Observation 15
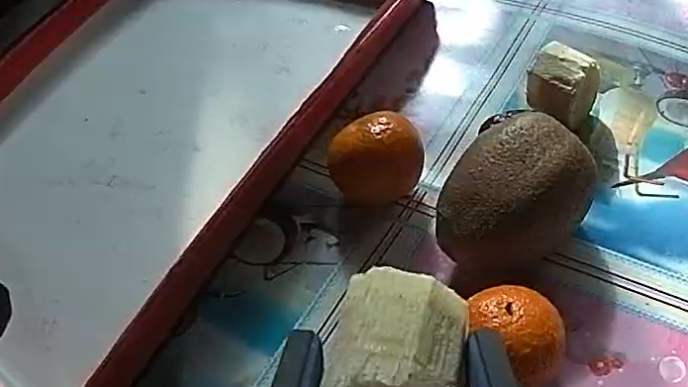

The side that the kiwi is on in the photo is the right.
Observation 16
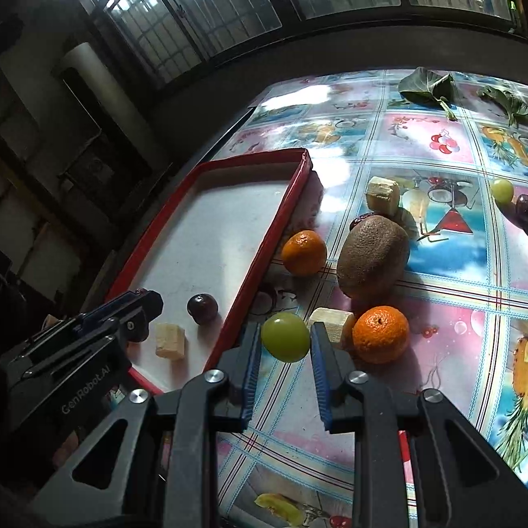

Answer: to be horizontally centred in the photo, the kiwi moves left.
